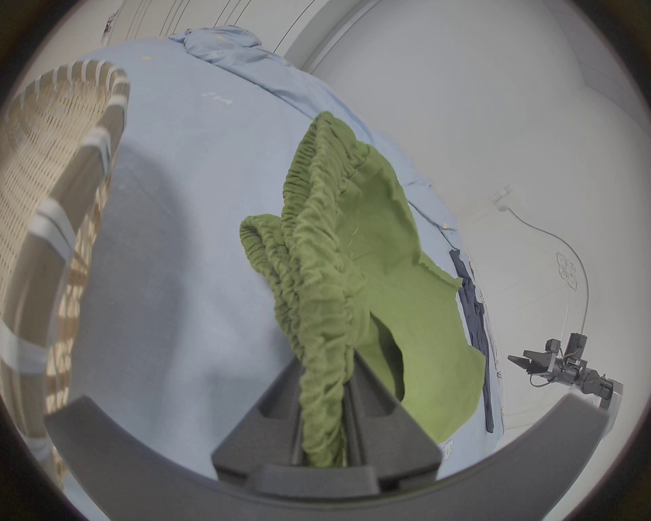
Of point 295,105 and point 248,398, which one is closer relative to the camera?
point 248,398

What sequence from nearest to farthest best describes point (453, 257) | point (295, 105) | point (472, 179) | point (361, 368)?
1. point (361, 368)
2. point (295, 105)
3. point (453, 257)
4. point (472, 179)

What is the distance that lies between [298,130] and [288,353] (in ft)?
1.135

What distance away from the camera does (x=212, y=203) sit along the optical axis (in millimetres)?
119

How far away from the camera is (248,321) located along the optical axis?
102 millimetres

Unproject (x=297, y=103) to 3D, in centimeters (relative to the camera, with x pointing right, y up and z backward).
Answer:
(-6.7, 37.8, -33.4)

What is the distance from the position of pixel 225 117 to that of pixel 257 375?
28.8 cm

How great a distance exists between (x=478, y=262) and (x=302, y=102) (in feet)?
4.159

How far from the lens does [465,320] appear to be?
43.1 cm

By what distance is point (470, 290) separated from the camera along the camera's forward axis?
54.5 cm

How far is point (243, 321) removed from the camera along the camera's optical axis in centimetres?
10.0

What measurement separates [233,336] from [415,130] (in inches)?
60.34

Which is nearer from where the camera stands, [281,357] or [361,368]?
[361,368]

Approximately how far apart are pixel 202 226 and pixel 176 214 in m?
0.021

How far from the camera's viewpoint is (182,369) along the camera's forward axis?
0.218 ft

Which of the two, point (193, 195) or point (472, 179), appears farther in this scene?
point (472, 179)

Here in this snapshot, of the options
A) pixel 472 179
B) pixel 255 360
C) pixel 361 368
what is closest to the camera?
pixel 361 368

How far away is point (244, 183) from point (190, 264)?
9.3cm

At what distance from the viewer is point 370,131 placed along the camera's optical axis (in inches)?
17.19

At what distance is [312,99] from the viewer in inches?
13.76

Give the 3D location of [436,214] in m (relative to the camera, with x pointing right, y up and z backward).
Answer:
(0.445, 0.184, -0.620)

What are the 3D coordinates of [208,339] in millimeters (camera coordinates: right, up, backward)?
(-66, -45, -82)

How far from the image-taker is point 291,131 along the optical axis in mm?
256
